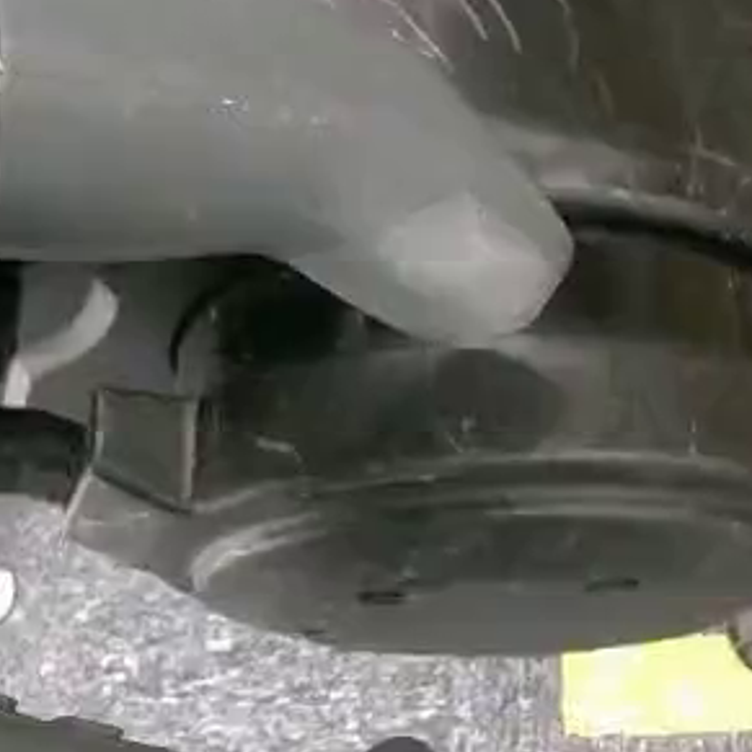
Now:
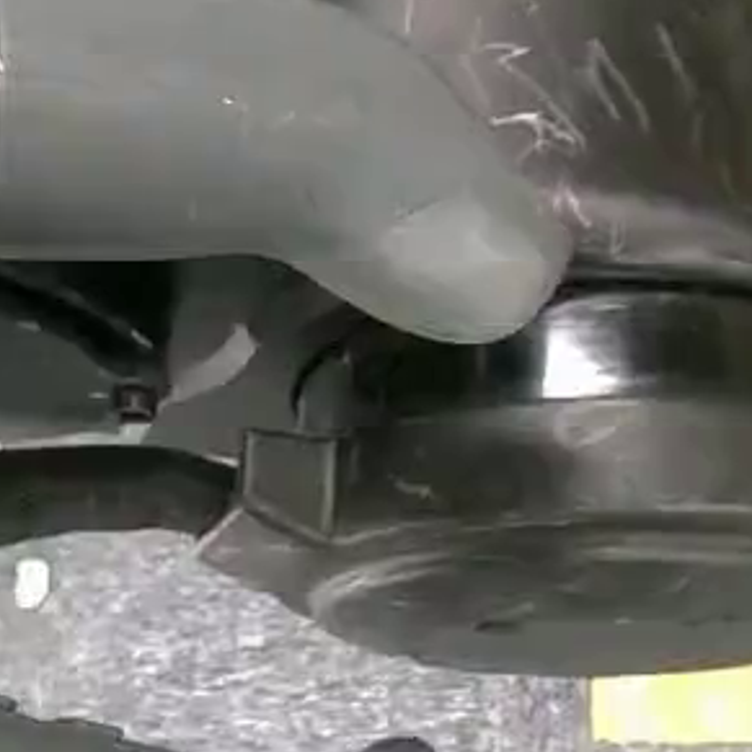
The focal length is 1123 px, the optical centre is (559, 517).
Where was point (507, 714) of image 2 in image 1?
[478, 710]
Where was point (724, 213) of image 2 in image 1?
[605, 136]
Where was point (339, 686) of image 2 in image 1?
[310, 688]
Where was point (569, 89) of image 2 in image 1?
[432, 6]
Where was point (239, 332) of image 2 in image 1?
[96, 285]
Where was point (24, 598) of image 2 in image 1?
out of view
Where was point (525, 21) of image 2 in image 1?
out of view
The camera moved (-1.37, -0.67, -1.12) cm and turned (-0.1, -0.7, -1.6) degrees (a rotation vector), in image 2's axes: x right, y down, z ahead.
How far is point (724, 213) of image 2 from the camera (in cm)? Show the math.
In image 1: (605, 136)
Lens distortion: small
Corrected for the turn = (605, 136) rotated by (0.1, 0.7, 1.6) degrees = (629, 135)
Disparity in x = 629 - 724 = -95 px
Pixels from centre = 629 - 559 = 70 px
Depth = (focal length * move right - pixels from centre * move ahead) / disparity = (1123 * (-1.37) - 70 * (-1.12)) / (-95) = (-1538.51 - (-78.4)) / (-95) = -1460.11 / (-95) = 15.4 cm
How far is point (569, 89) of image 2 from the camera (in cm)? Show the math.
In image 1: (432, 6)
Lens distortion: small
Corrected for the turn = (432, 6) rotated by (0.1, 0.7, 1.6) degrees = (460, 1)
Disparity in x = 460 - 569 = -109 px
Pixels from centre = 460 - 559 = -99 px
Depth = (focal length * move right - pixels from centre * move ahead) / disparity = (1123 * (-1.37) - (-99) * (-1.12)) / (-109) = (-1538.51 - 110.88) / (-109) = -1649.39 / (-109) = 15.1 cm
